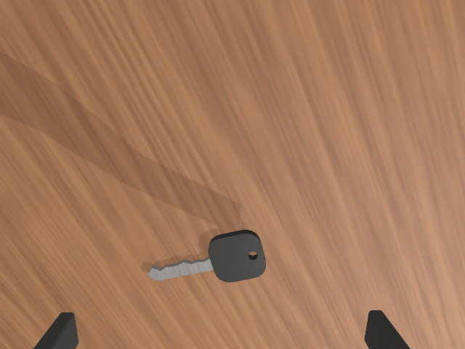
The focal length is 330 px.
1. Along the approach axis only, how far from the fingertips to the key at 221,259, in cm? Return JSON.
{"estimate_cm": 3.3}
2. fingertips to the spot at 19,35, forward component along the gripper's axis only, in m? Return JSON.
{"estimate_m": 0.035}
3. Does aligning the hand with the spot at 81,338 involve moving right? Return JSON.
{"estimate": false}
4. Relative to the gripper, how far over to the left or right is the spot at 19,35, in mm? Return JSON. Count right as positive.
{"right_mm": -67}
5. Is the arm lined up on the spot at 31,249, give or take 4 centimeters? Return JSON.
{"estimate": false}
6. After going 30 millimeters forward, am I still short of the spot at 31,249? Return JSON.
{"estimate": true}
